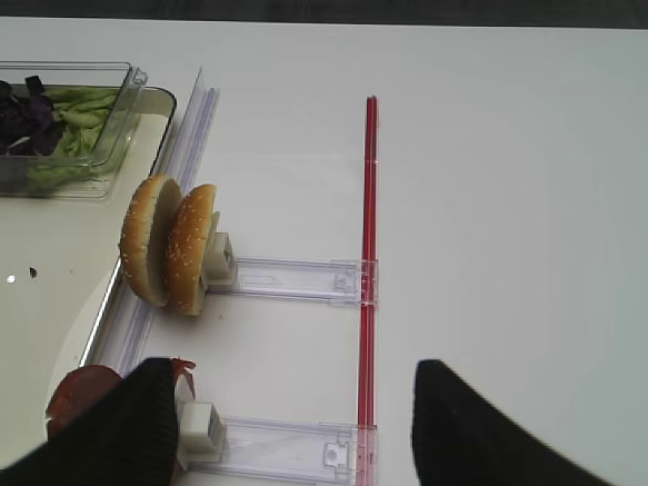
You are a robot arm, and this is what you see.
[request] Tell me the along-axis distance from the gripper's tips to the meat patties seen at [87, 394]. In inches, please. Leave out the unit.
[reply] 6.3
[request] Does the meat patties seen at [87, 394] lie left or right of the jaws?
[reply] left
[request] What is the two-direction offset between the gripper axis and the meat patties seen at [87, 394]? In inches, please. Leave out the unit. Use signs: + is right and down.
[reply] (-4.6, 4.6)
